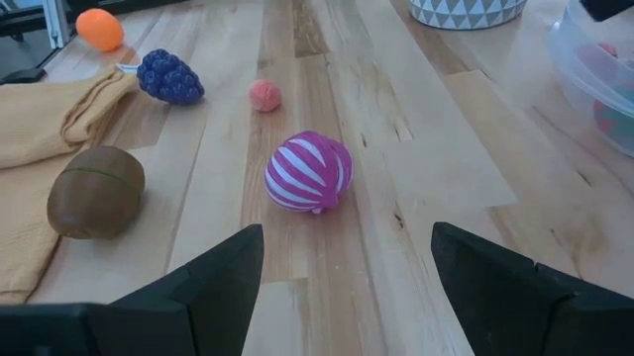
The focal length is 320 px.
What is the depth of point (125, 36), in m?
0.493
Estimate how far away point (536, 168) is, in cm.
20.9
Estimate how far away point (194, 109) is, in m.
0.319
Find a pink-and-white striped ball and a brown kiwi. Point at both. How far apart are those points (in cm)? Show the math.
Pink-and-white striped ball: at (308, 172), depth ~ 18.0 cm
Brown kiwi: at (94, 191), depth ~ 19.9 cm
Offset across the image ~ 13.4 cm
Depth offset = 19.9 - 18.0 = 1.9 cm
Distance = sqrt(offset across the image**2 + depth offset**2) = sqrt(13.4**2 + 1.9**2) = 13.5 cm
